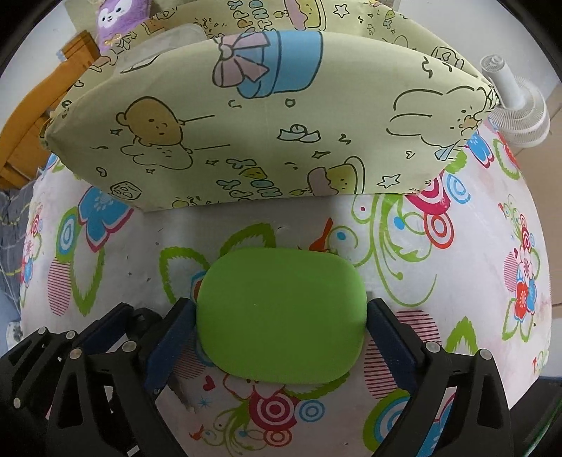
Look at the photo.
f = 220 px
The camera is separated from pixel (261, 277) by 10.7 centimetres.
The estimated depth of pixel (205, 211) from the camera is 12.2 centimetres.
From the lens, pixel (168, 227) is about 11.8 centimetres away.
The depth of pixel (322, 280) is 10.5 centimetres.
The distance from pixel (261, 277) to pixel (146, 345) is 6.4 centimetres.
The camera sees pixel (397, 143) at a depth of 7.4 centimetres.
